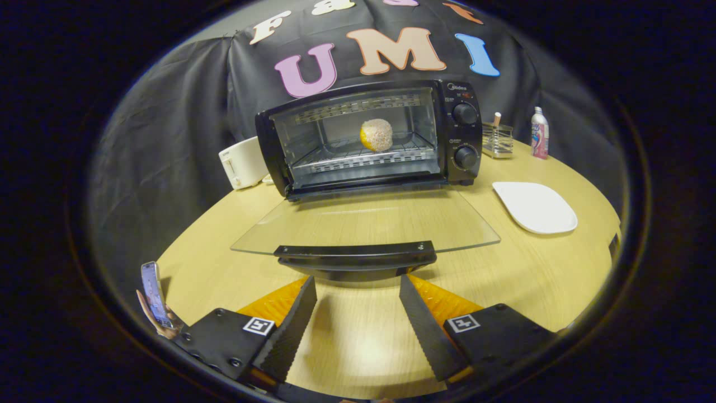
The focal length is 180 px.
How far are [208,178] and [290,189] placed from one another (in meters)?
0.732

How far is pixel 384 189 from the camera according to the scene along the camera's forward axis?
280mm

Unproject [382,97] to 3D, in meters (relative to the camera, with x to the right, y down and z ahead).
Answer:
(0.031, -0.195, 0.230)

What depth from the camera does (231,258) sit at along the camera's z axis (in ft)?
0.697

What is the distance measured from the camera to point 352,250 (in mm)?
138

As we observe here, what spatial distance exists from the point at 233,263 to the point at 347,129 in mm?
420

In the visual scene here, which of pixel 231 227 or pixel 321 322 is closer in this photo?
pixel 321 322

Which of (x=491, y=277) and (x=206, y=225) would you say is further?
(x=206, y=225)

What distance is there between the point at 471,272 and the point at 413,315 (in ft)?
0.270

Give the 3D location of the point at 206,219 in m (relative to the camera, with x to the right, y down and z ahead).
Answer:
(-0.423, 0.034, 0.359)

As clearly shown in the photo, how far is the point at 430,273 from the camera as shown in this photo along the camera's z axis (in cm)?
15.5

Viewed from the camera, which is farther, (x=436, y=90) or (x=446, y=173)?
(x=446, y=173)

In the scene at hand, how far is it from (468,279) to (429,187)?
202mm

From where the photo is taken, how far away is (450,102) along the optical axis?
186mm

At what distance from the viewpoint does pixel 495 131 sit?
33.9 centimetres

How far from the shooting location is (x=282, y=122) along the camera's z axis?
252 millimetres

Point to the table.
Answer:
(358, 347)

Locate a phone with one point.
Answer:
[154,291]

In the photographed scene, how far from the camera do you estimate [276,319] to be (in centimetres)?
7.4
